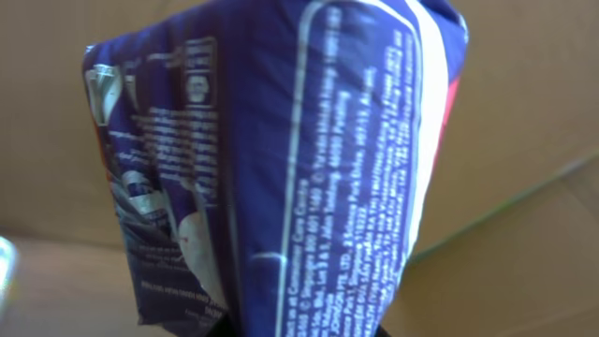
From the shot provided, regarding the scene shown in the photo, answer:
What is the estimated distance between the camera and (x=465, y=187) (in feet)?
1.774

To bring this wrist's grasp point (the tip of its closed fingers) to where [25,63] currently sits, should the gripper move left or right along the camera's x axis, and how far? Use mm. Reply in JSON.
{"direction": "left", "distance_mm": 224}

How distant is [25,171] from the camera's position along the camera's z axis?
1.071ft

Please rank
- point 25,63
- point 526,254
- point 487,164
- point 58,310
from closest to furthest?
1. point 25,63
2. point 58,310
3. point 487,164
4. point 526,254

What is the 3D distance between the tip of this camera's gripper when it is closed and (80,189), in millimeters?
373

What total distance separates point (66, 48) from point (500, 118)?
0.494 meters

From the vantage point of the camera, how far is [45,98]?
10.80 inches

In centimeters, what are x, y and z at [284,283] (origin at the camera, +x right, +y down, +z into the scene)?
(-0.3, 2.3, 6.0)

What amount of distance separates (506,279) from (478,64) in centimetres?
51.4

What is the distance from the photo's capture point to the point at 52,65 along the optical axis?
0.837 feet

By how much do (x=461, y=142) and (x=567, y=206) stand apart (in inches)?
13.24

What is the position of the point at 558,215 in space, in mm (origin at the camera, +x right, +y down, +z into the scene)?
(510, 95, 586)

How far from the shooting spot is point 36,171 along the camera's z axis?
33.0cm

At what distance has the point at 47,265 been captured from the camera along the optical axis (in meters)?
0.362

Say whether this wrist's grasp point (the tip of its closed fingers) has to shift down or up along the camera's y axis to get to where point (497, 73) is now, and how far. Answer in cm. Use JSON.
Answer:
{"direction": "up", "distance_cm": 14.3}

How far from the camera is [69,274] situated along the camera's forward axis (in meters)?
0.370

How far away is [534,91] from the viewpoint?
380 millimetres

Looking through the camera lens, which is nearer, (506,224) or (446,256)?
(506,224)

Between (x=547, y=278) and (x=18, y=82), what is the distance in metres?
0.848

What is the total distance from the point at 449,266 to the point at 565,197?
0.875 feet

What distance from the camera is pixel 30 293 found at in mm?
337

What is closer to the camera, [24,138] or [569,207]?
[24,138]

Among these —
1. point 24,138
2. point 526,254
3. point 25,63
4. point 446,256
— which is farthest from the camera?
point 446,256

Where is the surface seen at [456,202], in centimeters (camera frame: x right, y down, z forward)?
(30.4, 6.8, 57.6)

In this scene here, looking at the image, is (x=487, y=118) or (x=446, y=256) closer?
(x=487, y=118)

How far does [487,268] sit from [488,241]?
5.6cm

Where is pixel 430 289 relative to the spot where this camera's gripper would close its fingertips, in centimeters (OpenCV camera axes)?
(32.1, 26.0, 63.0)
